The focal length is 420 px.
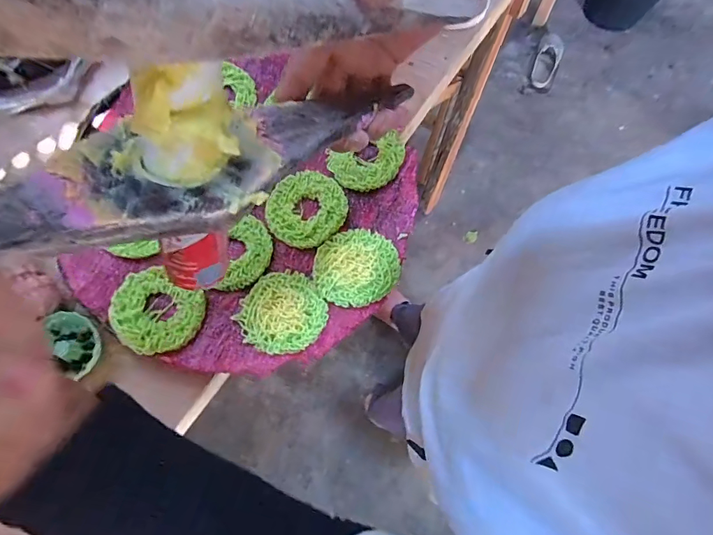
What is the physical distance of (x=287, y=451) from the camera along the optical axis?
1.184m

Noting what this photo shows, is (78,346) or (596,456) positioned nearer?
(596,456)

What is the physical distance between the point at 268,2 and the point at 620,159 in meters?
1.576

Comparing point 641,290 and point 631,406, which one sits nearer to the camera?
point 631,406

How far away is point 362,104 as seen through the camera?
252 mm

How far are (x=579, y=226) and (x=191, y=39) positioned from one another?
0.784 ft

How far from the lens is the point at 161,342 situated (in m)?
0.367

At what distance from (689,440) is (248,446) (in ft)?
3.809

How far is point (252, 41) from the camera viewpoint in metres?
0.135

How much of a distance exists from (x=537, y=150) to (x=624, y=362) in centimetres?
141.1

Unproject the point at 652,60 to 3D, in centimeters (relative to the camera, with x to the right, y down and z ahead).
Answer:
(111.4, -77.7, 159.4)

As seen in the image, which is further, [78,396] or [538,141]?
[538,141]

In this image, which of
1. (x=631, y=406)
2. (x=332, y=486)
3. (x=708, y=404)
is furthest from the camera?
(x=332, y=486)

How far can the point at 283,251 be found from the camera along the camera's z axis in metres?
0.415

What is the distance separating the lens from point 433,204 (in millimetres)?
1399

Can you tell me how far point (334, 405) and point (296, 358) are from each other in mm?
920

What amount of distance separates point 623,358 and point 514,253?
0.106 meters

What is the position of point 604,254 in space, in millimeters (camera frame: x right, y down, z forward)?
(145, -8, 247)

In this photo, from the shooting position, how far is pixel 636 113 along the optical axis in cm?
153.7

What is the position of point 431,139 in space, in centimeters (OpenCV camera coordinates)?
(23.1, -39.5, 130.3)

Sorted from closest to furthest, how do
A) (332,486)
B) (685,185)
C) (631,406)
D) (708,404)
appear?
(708,404), (631,406), (685,185), (332,486)

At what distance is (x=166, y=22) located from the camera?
0.116 m

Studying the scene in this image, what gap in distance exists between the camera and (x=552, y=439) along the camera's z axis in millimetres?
227
